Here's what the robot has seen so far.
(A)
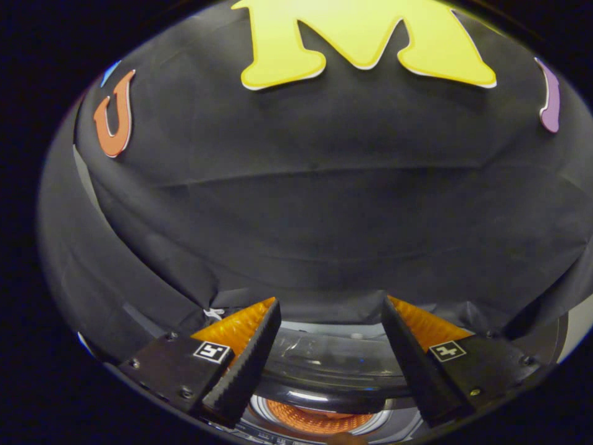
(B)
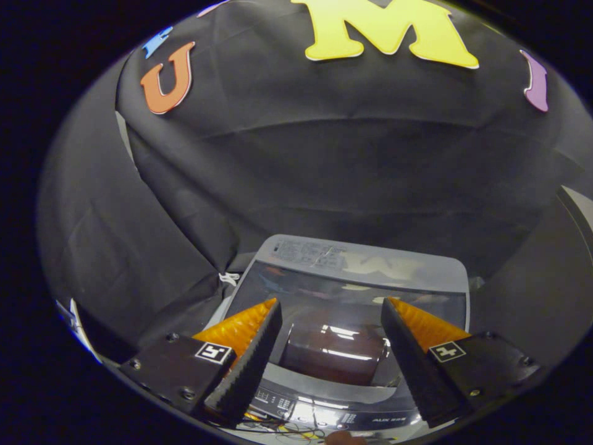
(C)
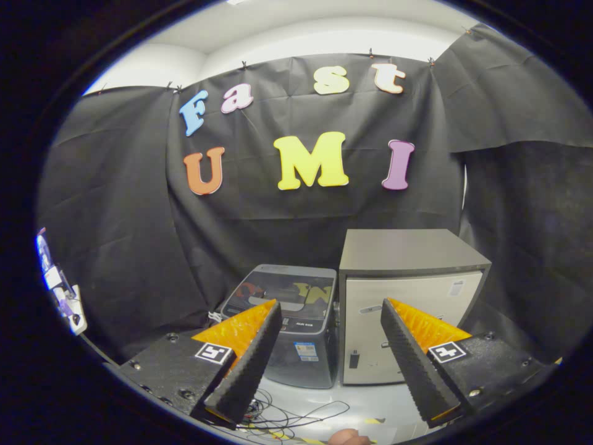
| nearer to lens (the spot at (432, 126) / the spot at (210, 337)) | the spot at (210, 337) |
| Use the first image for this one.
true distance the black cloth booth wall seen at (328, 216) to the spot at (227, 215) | 23.2 cm |
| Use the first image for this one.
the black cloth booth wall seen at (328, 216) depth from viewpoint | 37.5 cm |
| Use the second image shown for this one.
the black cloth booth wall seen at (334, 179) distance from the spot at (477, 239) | 34.8 cm |
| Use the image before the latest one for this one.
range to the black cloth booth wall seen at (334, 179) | 32.5 cm |
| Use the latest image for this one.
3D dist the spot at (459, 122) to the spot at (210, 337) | 53.7 cm |
